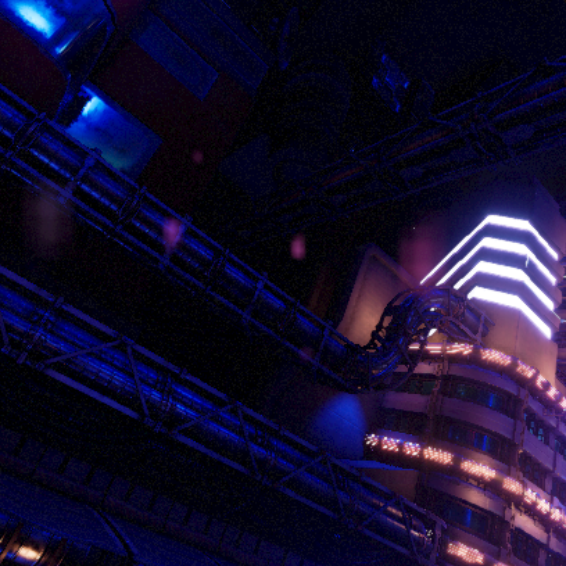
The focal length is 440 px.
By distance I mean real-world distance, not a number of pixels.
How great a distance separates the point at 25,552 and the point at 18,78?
729 inches

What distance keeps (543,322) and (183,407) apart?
112ft

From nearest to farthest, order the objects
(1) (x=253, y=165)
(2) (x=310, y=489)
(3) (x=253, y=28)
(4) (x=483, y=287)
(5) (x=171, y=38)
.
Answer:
(2) (x=310, y=489)
(5) (x=171, y=38)
(4) (x=483, y=287)
(1) (x=253, y=165)
(3) (x=253, y=28)

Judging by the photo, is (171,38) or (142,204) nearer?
(142,204)

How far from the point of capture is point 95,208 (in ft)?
64.7

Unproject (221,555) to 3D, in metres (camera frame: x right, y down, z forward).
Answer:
(-2.45, 10.22, 17.76)

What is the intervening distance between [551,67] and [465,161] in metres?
4.84

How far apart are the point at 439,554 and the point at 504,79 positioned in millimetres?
62471

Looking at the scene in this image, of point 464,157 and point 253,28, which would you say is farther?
point 253,28

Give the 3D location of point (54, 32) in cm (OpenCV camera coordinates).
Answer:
(-1111, -1219, 1962)

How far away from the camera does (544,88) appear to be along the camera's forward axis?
1700cm

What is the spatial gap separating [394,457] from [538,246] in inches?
850

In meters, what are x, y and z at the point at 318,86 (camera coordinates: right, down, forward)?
(3.60, -20.73, 45.31)

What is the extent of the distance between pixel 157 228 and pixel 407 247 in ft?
105

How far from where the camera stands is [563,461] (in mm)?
35559

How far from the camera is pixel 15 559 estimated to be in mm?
14016

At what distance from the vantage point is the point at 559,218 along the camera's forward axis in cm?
4331

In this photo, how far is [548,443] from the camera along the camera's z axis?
35468 millimetres

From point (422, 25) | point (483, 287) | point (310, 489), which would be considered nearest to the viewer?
point (310, 489)

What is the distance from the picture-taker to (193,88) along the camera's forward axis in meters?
33.3

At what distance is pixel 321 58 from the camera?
152 ft

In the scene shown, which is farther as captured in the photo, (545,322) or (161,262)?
(545,322)

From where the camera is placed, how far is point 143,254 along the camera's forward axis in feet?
65.8
